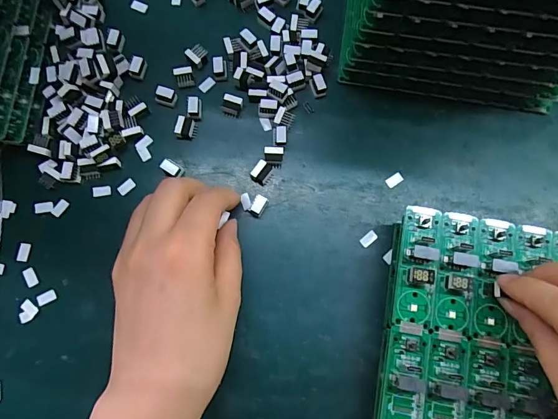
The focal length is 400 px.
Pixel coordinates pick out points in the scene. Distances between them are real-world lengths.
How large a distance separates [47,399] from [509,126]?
1.133ft

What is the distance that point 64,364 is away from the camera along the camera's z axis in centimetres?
24.0

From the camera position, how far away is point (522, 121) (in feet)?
0.91

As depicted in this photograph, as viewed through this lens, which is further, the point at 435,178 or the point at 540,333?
the point at 435,178

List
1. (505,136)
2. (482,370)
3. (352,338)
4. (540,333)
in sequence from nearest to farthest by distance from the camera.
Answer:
(540,333) → (482,370) → (352,338) → (505,136)

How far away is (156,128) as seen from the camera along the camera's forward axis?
0.891 feet

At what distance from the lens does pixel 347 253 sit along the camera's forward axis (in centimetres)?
25.8

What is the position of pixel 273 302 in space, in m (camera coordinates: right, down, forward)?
(-0.003, 0.058, 0.249)

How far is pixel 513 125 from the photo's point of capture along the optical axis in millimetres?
275

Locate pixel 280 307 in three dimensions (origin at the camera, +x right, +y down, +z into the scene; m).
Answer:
(0.001, 0.061, 0.249)

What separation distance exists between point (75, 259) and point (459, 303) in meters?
0.23

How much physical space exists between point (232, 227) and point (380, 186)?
0.10 m

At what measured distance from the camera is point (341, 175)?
26.9 cm

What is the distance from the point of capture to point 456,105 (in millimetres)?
279

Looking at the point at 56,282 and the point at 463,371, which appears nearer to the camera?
the point at 463,371

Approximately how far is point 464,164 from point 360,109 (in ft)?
0.26

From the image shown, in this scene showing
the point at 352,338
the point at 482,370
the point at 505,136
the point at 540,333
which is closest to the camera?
the point at 540,333

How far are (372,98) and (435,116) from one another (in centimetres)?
4.6

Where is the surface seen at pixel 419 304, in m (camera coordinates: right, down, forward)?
(0.079, 0.054, 0.224)

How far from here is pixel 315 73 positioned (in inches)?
10.65

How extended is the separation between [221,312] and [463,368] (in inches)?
5.32

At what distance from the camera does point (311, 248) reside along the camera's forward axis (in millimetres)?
256

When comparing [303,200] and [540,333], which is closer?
[540,333]
